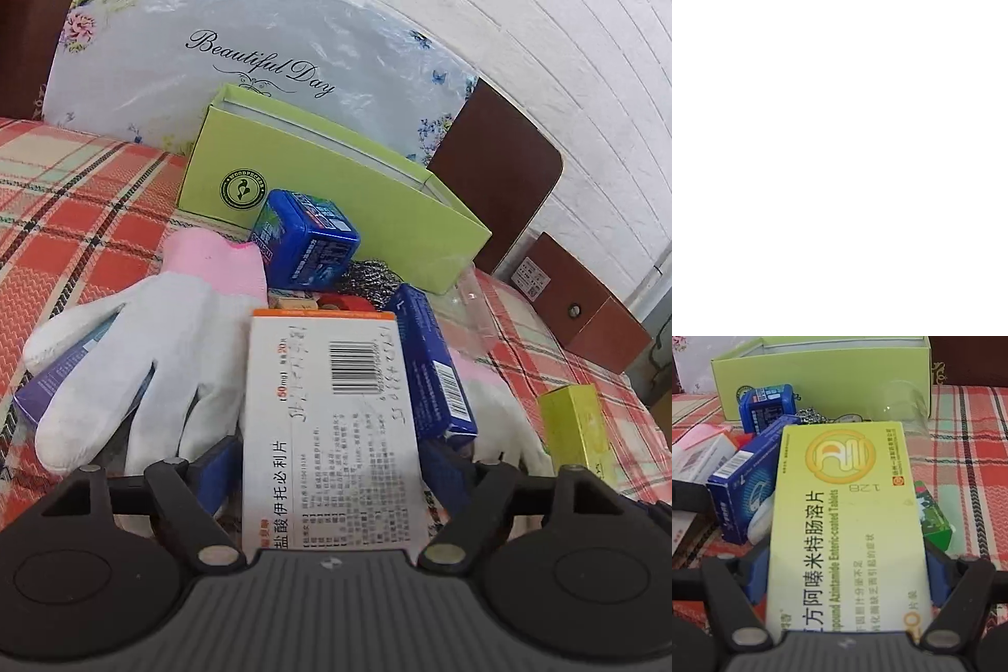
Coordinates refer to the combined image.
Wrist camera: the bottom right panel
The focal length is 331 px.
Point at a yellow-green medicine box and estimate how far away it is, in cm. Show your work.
Location: (847, 503)
Edge pixels: (771, 532), (920, 525)
Span in the image = √((920 - 771)² + (532 - 525)²) = 149 px
True span ≈ 5.9 cm
Distance from the camera = focal length · true span / span in the image = 331 · 5.9 / 149 = 13.1 cm
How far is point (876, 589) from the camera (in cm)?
10.9
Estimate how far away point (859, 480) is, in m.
0.14
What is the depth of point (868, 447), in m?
0.15
